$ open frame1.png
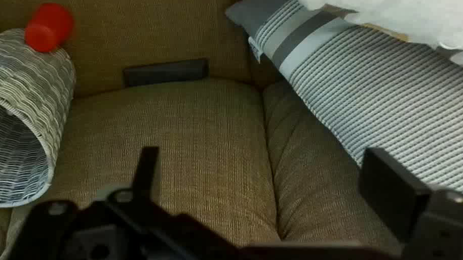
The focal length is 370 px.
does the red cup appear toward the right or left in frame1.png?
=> left
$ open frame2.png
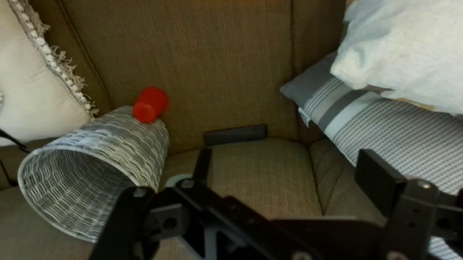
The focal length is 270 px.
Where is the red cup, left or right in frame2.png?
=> left
